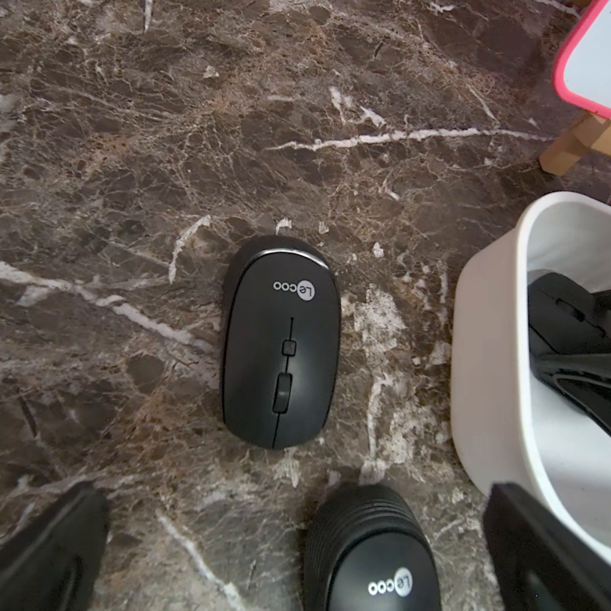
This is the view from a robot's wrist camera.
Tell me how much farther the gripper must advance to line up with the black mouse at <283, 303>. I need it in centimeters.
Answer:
9.9 cm
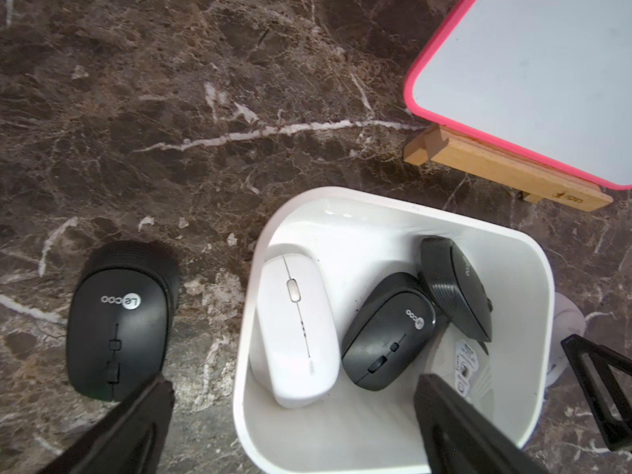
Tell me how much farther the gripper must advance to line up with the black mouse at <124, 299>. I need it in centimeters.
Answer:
6.6 cm
